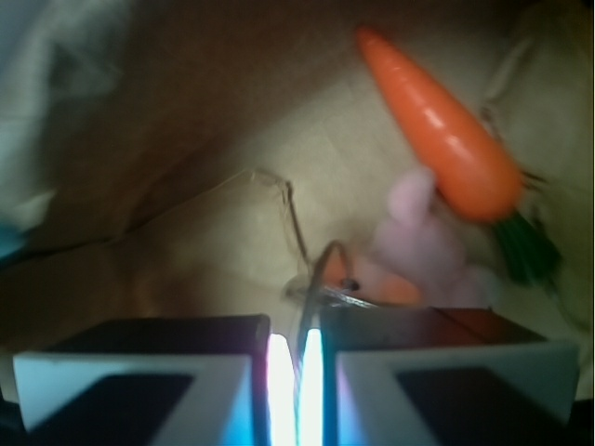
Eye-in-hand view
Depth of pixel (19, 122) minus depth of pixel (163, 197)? -10.1 cm
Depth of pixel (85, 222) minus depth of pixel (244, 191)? -3.3 cm
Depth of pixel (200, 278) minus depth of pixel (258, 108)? 2.3 cm
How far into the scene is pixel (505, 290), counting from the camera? 13.5 cm
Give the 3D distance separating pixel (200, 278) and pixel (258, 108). 9.5 cm
